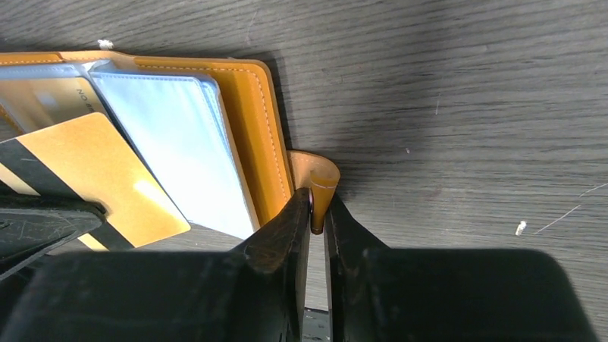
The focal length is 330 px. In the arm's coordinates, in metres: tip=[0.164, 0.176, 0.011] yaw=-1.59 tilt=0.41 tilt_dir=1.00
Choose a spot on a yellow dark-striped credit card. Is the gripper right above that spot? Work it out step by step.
Yellow dark-striped credit card: at (72, 160)
Spot straight below the gripper: (319, 192)
Gap right in the image: about -0.106 m
Gap up in the image: about 0.015 m
Image right, in the arm's axes = (cos(yaw), sin(yaw)) = (cos(-1.59), sin(-1.59)) = (-0.019, -1.000)
Image up, in the arm's axes = (-sin(yaw), cos(yaw)) = (1.000, -0.019)
Move = gap right * image right + gap up * image up = -0.106 * (-0.019, -1.000) + 0.015 * (1.000, -0.019) = (0.017, 0.106) m
New position = tip + move = (0.164, 0.176) + (0.017, 0.106) = (0.181, 0.282) m
Distance to move = sqrt(0.017^2 + 0.106^2) = 0.107 m
Lined up (within 0.02 m)? 0.107 >= 0.02, so no
